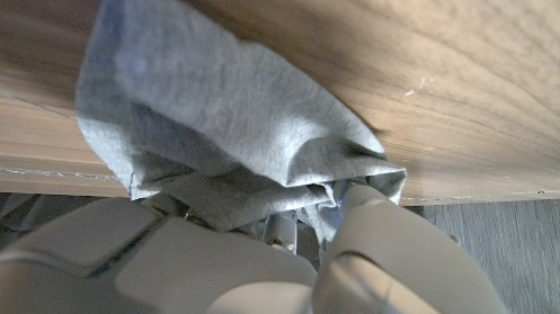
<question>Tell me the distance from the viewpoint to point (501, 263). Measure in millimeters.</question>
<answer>That's 1653 millimeters.</answer>
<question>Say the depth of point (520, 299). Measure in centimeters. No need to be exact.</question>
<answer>Maybe 157 centimeters.</answer>
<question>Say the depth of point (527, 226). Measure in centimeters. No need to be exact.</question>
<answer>160 centimeters from the camera.</answer>
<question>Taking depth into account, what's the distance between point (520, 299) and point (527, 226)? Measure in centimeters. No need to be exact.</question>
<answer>The distance is about 41 centimeters.</answer>
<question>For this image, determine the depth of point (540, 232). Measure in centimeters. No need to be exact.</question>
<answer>Roughly 156 centimeters from the viewpoint.</answer>
